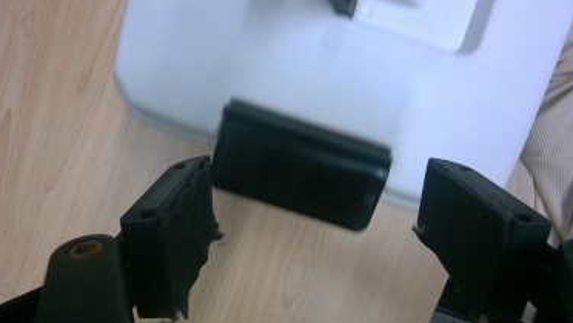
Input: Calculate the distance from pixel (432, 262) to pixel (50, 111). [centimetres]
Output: around 35.2 cm
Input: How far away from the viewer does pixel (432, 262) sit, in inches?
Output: around 11.3 in
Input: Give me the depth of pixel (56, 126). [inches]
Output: around 11.1 in
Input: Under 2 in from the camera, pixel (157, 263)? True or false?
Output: false
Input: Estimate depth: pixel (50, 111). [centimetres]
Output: around 28.2 cm
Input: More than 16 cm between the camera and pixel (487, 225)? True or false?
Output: false
